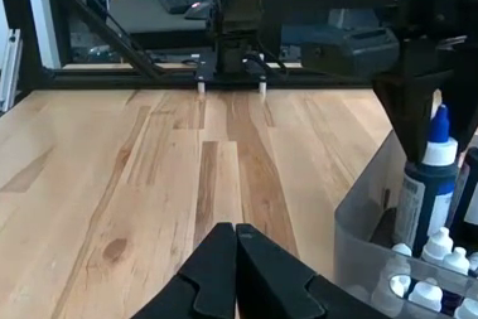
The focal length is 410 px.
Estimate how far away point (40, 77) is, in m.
0.745
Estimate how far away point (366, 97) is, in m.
0.683
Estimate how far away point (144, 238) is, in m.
0.361
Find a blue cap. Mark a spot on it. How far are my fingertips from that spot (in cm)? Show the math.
Where the fingertips would meet: at (236, 238), depth: about 10.9 cm
Blue cap: at (439, 124), depth: about 27.8 cm
Forward = object depth - fingertip depth = 27.8 - 10.9 = 16.9 cm
Right of the fingertips: about 15.5 cm
Down from the fingertips: about -4.9 cm
Distance = sqrt(forward^2 + right^2 + down^2) = sqrt(16.9^2 + 15.5^2 + (-4.9)^2) = 23.4 cm
